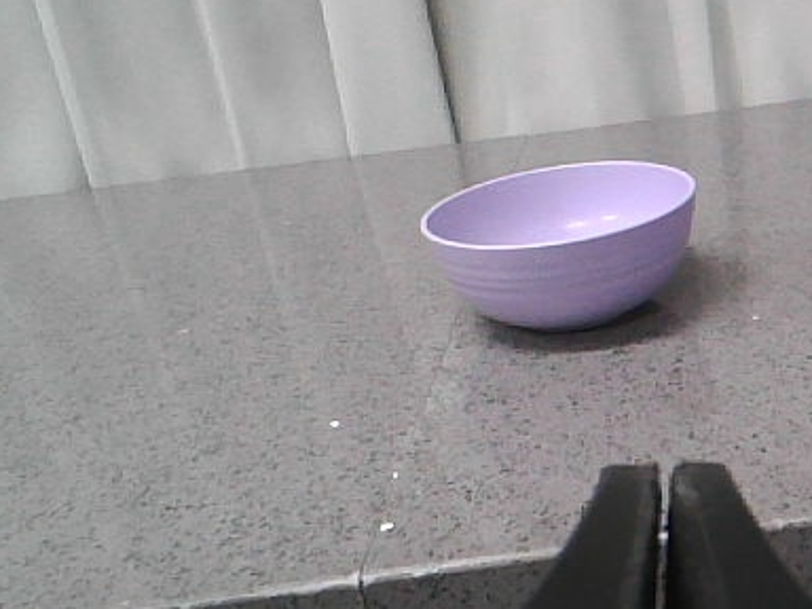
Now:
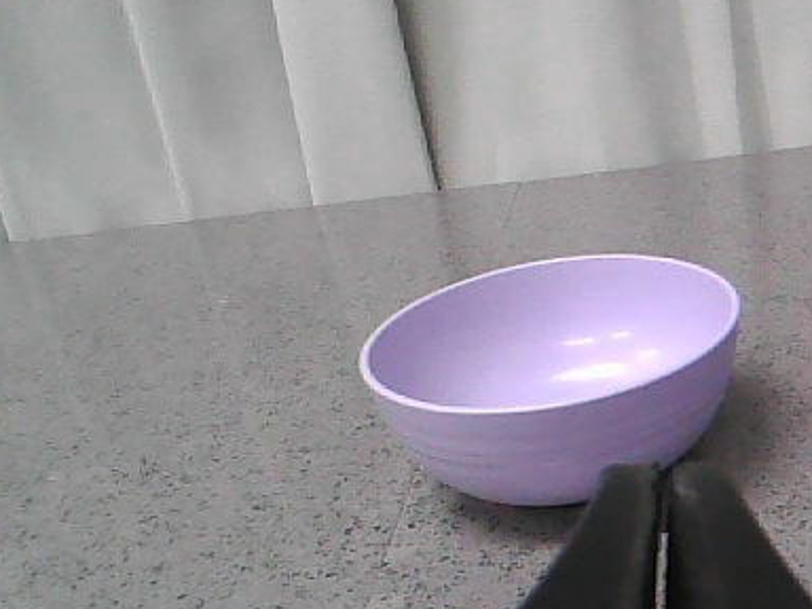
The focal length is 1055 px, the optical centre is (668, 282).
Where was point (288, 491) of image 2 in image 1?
[364, 332]
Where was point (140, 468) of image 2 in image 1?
[247, 323]
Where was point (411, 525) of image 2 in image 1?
[458, 346]
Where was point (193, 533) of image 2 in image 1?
[297, 357]
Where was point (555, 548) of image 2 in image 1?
[562, 353]
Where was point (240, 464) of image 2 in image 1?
[323, 319]
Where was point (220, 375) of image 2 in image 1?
[296, 269]
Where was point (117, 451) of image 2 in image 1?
[226, 315]
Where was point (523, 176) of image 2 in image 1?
[530, 132]
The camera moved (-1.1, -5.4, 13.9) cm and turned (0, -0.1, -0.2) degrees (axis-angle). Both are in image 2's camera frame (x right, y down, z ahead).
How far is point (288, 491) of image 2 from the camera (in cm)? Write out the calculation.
In image 1: (364, 332)
Lens distortion: small
With the camera's turn undone = (364, 332) rotated by (0, 0.1, 0.2) degrees = (366, 331)
Disparity in y = 331 - 491 = -160 px
Pixels from centre = 331 - 282 = 49 px
Depth = (focal length * move down - pixels from centre * move ahead) / disparity = (1055 * (-5.4) - 49 * 13.9) / (-160) = (-5697 - 681.1) / (-160) = -6378.1 / (-160) = 39.9 cm
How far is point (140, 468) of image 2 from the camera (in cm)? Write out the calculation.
In image 1: (247, 323)
Lens distortion: small
With the camera's turn undone = (247, 323) rotated by (0, 0.1, 0.2) degrees = (249, 322)
Disparity in y = 322 - 468 = -146 px
Pixels from centre = 322 - 282 = 40 px
Depth = (focal length * move down - pixels from centre * move ahead) / disparity = (1055 * (-5.4) - 40 * 13.9) / (-146) = (-5697 - 556) / (-146) = -6253 / (-146) = 42.8 cm
